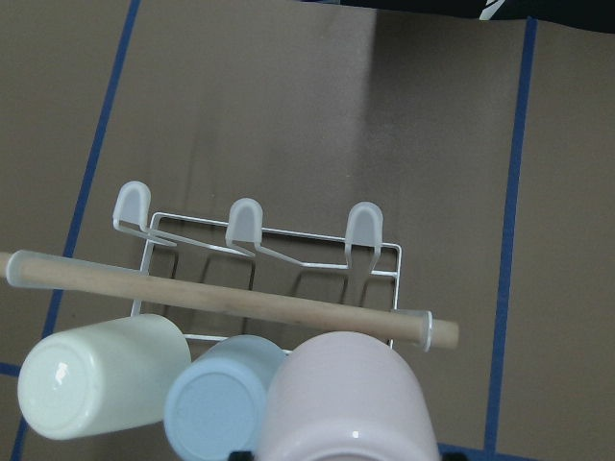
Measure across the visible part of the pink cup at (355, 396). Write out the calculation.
Actual span ≈ 5.6 cm
Opposite edges: (268, 396), (423, 396)
Span in the image = 423 - 268 = 155 px
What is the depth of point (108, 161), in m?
0.434
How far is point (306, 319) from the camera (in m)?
0.223
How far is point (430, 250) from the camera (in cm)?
39.9
